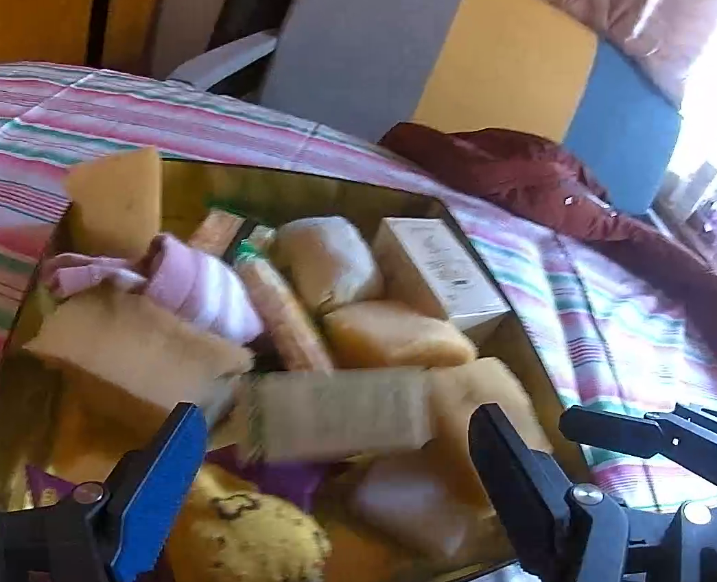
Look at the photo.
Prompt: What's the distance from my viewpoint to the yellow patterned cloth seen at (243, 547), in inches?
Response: ~4.3 in

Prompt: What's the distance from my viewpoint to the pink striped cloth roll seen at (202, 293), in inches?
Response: ~7.1 in

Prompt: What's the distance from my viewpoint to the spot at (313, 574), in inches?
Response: ~4.6 in

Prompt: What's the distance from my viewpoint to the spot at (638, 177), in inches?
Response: ~38.5 in

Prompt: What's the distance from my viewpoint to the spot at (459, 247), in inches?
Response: ~11.8 in

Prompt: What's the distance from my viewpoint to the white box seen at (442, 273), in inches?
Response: ~10.6 in

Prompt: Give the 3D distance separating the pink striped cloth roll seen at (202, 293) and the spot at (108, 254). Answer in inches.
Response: ~3.0 in

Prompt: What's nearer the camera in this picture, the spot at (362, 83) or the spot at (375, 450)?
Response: the spot at (375, 450)

